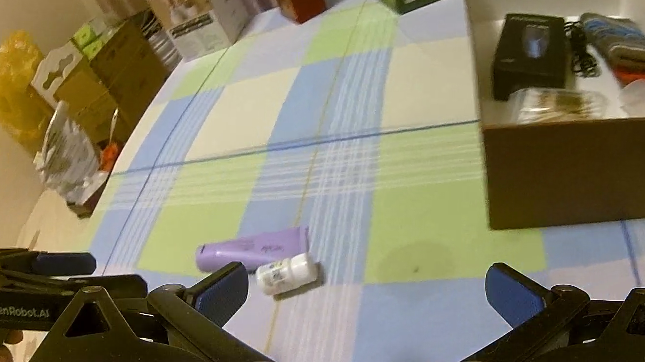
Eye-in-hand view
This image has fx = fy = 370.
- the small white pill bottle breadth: 2.7 centimetres
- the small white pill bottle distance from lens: 28.7 centimetres
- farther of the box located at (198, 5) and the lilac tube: The box
